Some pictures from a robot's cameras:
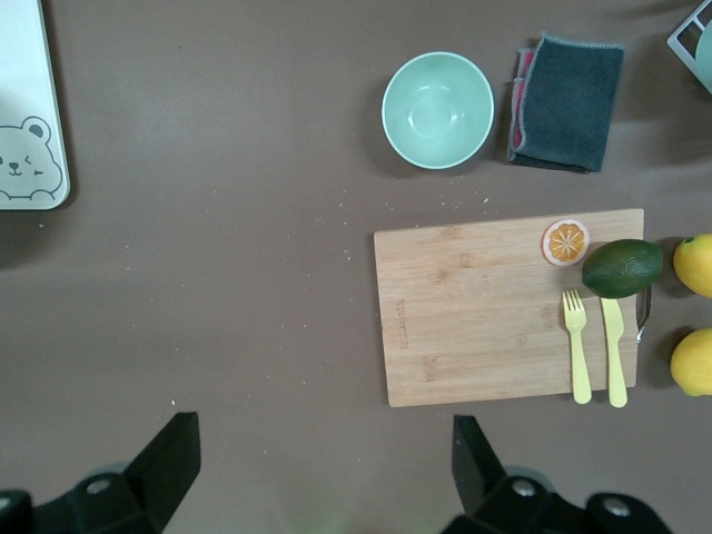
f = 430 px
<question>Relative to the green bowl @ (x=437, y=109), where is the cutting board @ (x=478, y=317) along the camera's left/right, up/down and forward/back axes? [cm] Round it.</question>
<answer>6 cm right; 25 cm down; 5 cm forward</answer>
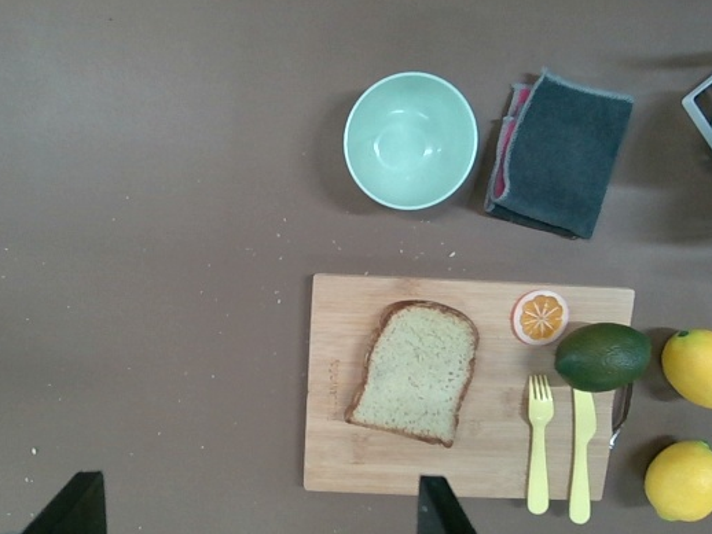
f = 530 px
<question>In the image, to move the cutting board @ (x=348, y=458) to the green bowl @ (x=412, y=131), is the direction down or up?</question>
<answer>Up</answer>
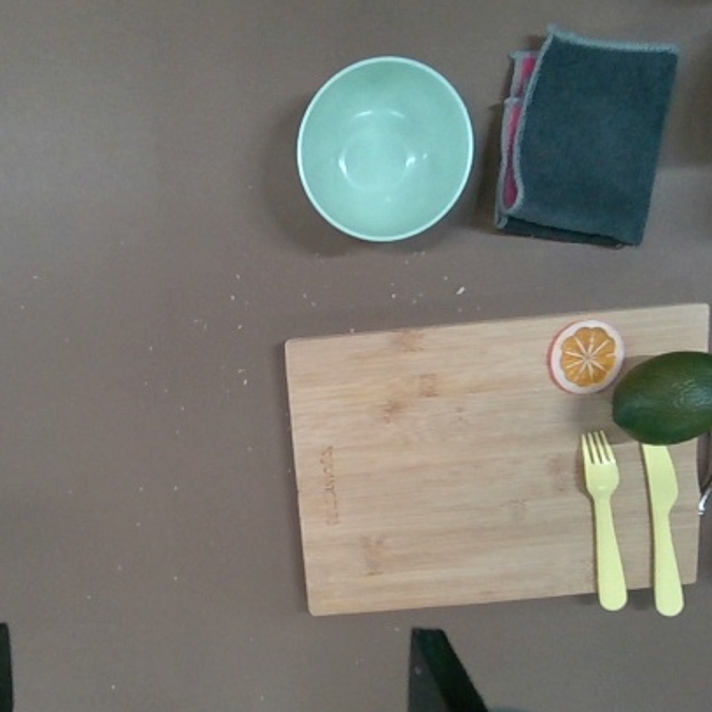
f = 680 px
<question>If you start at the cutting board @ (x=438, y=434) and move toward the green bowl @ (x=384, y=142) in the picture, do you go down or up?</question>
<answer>Up</answer>
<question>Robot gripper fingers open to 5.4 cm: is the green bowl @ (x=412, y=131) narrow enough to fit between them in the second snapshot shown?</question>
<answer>No</answer>
